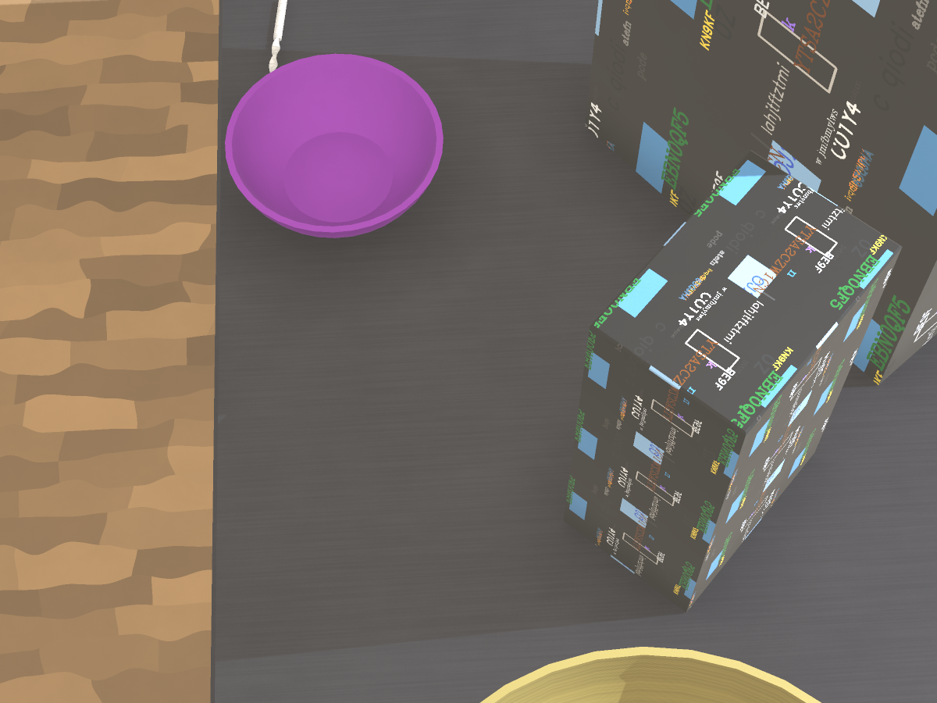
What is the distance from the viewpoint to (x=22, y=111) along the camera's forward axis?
1723 millimetres

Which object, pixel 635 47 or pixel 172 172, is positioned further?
pixel 172 172

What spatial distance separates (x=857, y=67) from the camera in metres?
0.611

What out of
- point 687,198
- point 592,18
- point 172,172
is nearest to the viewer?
point 687,198

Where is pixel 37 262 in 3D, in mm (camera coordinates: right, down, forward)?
(-414, -86, 1638)

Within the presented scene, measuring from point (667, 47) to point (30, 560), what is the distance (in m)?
0.966

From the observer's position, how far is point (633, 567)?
688mm

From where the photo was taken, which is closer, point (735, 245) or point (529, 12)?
point (735, 245)

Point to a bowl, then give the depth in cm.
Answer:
(334, 144), 79.0 cm

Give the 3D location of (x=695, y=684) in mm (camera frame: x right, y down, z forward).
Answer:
(81, 120, 613)

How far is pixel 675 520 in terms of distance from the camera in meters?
0.626

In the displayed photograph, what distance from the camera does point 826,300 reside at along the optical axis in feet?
1.854

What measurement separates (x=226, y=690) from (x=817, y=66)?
1.079 feet

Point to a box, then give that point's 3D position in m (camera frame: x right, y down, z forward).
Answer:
(719,375), at (0.081, 0.008, 0.552)

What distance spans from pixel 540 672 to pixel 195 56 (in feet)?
4.168

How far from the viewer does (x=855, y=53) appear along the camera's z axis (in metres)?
0.607

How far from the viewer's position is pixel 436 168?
74.9cm

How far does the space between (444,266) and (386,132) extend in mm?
73

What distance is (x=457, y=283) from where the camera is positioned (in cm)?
75.9
